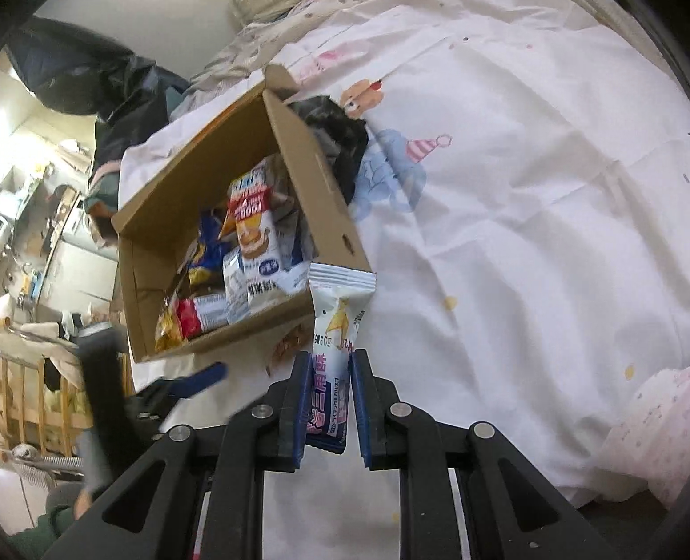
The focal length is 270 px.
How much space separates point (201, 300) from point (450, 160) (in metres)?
0.285

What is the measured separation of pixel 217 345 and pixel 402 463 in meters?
0.290

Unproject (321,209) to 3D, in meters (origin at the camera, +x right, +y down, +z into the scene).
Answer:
(-0.017, -0.051, 0.193)

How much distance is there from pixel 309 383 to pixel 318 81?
50.7cm

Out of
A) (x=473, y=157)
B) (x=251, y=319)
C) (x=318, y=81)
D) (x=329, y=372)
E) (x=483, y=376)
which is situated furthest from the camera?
(x=318, y=81)

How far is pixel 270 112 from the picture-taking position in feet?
0.607

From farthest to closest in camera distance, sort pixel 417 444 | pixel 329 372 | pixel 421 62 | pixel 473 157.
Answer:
1. pixel 421 62
2. pixel 473 157
3. pixel 329 372
4. pixel 417 444

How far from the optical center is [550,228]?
16.8cm

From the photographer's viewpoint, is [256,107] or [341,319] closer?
[341,319]

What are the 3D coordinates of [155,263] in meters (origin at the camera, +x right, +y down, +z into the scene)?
(-0.274, -0.027, 0.330)

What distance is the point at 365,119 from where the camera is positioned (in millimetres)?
323

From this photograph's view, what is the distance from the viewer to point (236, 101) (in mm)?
201

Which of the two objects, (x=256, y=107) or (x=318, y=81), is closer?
(x=256, y=107)

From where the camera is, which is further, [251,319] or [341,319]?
[251,319]

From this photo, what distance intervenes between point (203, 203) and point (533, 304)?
37.4 cm

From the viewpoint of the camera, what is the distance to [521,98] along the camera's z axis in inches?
7.26

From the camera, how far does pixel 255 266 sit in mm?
219

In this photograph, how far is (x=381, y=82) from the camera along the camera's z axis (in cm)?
32.4

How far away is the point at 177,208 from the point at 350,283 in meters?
0.294

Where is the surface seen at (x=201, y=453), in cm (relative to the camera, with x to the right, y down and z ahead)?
(-4.1, 5.0, 5.9)

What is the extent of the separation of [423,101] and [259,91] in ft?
0.629

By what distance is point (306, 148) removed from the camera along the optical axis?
223 millimetres

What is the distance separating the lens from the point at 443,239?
219mm
